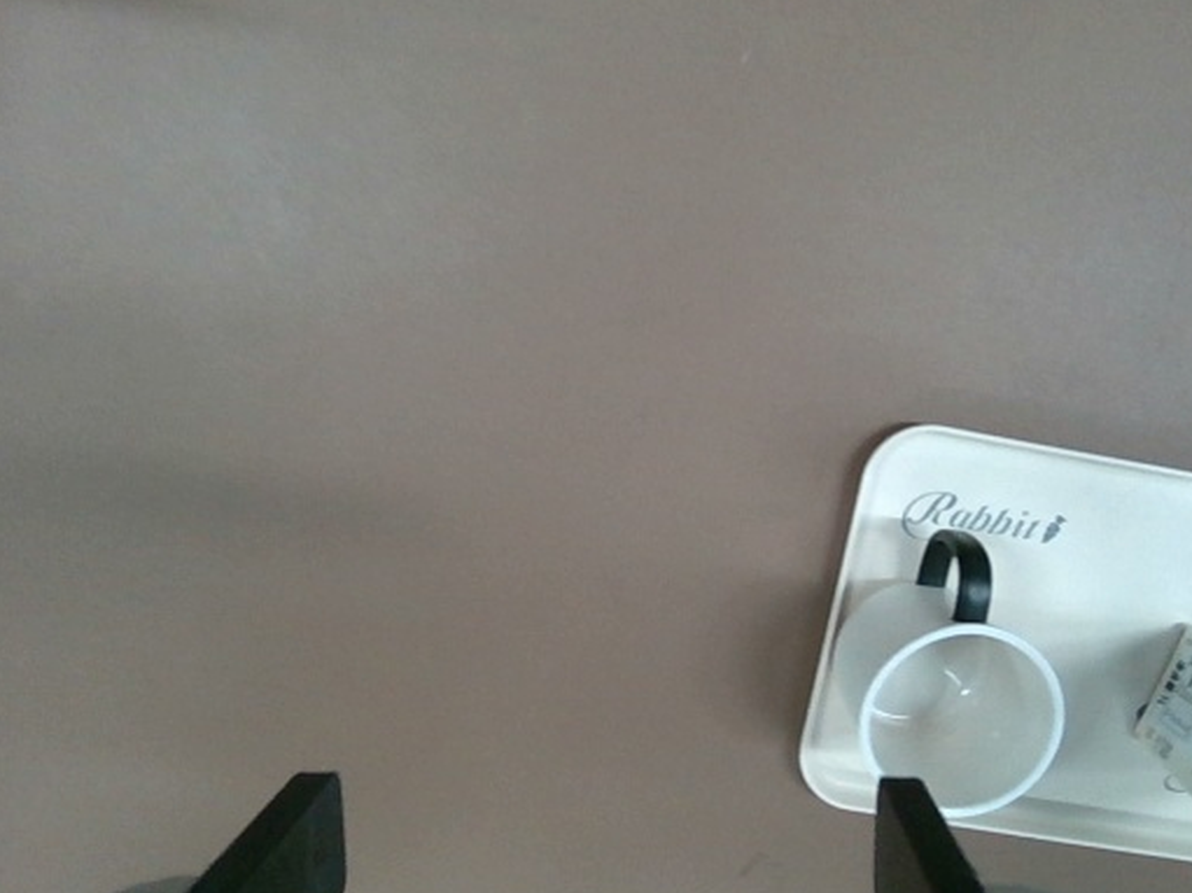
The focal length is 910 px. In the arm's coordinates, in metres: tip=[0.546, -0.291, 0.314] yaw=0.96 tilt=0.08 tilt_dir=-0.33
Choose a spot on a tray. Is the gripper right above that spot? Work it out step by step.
Tray: at (1111, 553)
Where the gripper would land: (632, 499)
Offset right in the picture ≈ 0.261 m
Offset up in the picture ≈ -0.035 m
Picture right, in the arm's axes = (cos(yaw), sin(yaw)) = (cos(0.96), sin(0.96)) = (0.574, 0.819)
Picture up, in the arm's axes = (-sin(yaw), cos(yaw)) = (-0.819, 0.574)
Move = offset right × picture right + offset up × picture up = 0.261 × (0.574, 0.819) + (-0.035) × (-0.819, 0.574) = (0.178, 0.194) m
New position = tip + move = (0.546, -0.291) + (0.178, 0.194) = (0.724, -0.097) m
Distance to move = √(0.178² + 0.194²) = 0.263 m
Lined up (within 0.02 m)? 0.263 ≥ 0.02, so no
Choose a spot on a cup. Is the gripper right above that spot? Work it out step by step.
Cup: at (955, 705)
Where the gripper would land: (632, 499)
Offset right in the picture ≈ 0.178 m
Offset up in the picture ≈ -0.120 m
Picture right, in the arm's axes = (cos(yaw), sin(yaw)) = (cos(0.96), sin(0.96)) = (0.574, 0.819)
Picture up, in the arm's axes = (-sin(yaw), cos(yaw)) = (-0.819, 0.574)
Move = offset right × picture right + offset up × picture up = 0.178 × (0.574, 0.819) + (-0.120) × (-0.819, 0.574) = (0.200, 0.077) m
New position = tip + move = (0.546, -0.291) + (0.200, 0.077) = (0.746, -0.214) m
Distance to move = √(0.200² + 0.077²) = 0.214 m
Lined up (within 0.02 m)? 0.214 ≥ 0.02, so no
